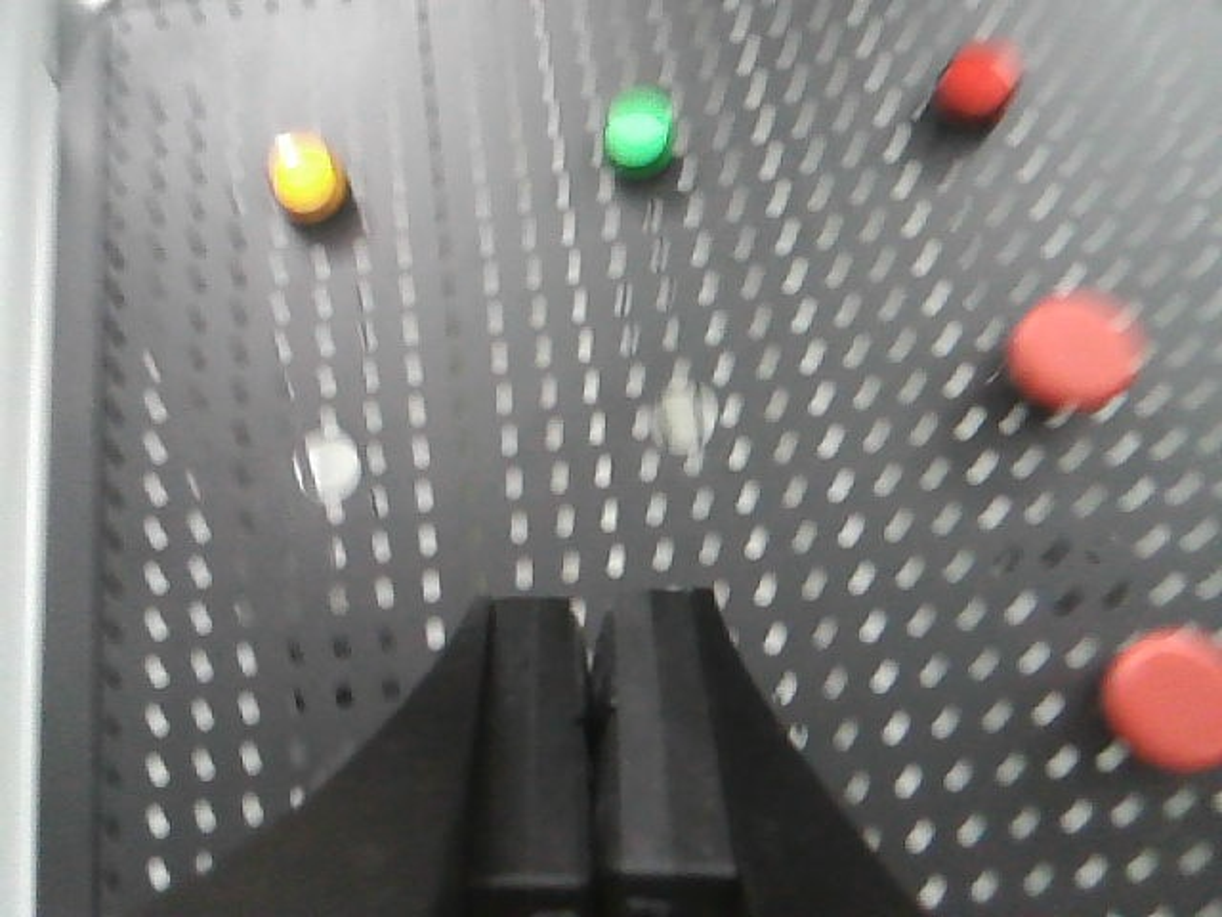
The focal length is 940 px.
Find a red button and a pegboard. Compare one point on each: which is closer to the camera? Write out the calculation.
Red button: at (1165, 682), depth ≈ 28.1 cm
Pegboard: at (930, 554), depth ≈ 31.1 cm
Depths: 28.1 < 31.1
Answer: red button
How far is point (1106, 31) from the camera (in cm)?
37.9
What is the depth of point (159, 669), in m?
0.330
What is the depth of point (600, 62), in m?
0.403
